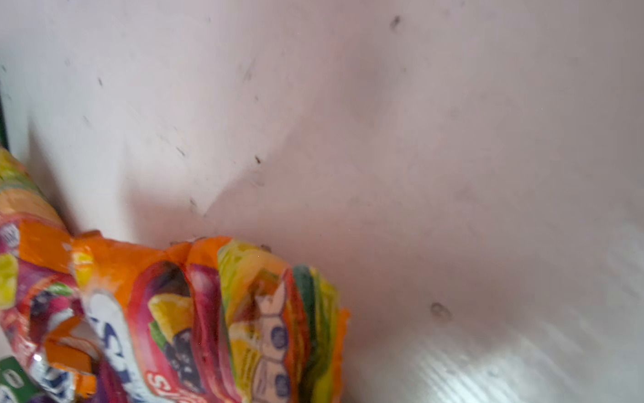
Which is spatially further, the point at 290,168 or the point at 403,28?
the point at 290,168

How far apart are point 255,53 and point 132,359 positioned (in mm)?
100

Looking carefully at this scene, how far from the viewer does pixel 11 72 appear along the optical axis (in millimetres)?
177

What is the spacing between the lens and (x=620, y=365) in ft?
0.244

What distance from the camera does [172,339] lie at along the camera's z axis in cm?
8.5

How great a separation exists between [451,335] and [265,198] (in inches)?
2.73

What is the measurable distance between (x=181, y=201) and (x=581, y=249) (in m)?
0.128

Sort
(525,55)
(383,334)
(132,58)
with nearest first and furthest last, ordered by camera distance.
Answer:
(525,55)
(383,334)
(132,58)

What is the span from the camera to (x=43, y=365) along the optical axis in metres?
0.163

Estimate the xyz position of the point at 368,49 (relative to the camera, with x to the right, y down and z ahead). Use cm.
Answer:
(1.1, -3.6, 8.3)

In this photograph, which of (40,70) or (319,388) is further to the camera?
(40,70)

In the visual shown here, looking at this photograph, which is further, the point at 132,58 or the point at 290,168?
the point at 132,58

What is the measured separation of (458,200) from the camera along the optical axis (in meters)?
0.081

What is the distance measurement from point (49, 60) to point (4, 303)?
15.2 cm

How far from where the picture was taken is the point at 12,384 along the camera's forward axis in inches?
11.23

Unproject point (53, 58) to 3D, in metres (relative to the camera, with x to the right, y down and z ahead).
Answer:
(-0.141, -0.071, 0.150)

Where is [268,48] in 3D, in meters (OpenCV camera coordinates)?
(-0.017, -0.043, 0.095)

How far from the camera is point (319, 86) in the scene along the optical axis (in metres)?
0.090

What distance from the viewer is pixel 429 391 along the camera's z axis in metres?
0.096

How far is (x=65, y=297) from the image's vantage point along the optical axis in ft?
0.517

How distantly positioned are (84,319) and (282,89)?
0.579 ft

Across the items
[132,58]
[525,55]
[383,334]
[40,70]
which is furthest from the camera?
[40,70]

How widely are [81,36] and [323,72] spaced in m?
0.125
